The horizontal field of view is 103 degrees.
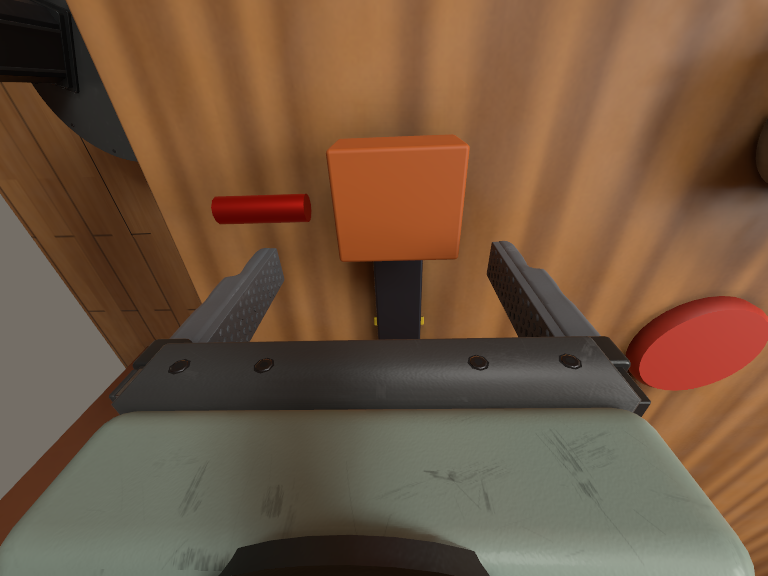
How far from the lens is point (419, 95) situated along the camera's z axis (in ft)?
0.577

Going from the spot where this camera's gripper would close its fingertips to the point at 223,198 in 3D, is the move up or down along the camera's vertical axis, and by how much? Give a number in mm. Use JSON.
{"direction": "up", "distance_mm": 29}

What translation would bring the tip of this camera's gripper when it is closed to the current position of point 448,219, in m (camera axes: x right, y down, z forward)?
(0.031, -0.018, -0.018)

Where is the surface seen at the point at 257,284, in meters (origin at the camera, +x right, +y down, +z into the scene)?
(-0.056, -0.002, 0.136)

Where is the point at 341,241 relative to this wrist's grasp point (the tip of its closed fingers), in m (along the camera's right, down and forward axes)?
(-0.021, -0.009, -0.010)

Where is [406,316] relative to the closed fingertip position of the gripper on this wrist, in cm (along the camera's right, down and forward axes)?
(1.8, 3.7, 7.4)

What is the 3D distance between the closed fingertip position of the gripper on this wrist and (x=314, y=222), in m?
0.082

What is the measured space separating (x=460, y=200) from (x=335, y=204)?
0.058 m

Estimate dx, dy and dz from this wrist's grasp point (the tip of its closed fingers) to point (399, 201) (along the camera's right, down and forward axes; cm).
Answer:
(0.8, -2.6, -2.2)

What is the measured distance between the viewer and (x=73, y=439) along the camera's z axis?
1.130 m

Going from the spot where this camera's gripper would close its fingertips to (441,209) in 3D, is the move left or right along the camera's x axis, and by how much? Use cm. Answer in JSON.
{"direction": "right", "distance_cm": 2.7}

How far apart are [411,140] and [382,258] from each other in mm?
58

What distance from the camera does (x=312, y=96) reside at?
0.177 m

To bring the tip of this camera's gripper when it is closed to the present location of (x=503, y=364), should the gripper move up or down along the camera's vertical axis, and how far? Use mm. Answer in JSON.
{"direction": "down", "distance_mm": 32}

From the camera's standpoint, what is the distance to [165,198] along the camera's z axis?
8.36 inches

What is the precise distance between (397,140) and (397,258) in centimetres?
5.6

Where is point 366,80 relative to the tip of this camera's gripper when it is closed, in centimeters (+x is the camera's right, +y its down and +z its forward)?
(-1.0, -10.3, 0.9)

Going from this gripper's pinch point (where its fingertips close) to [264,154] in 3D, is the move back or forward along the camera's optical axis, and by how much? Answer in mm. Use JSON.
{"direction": "forward", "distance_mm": 32}

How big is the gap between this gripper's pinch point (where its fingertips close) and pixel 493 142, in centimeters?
10.5

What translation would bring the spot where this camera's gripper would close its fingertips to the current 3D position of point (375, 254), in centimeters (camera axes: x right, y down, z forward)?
(-0.4, -0.3, -0.7)
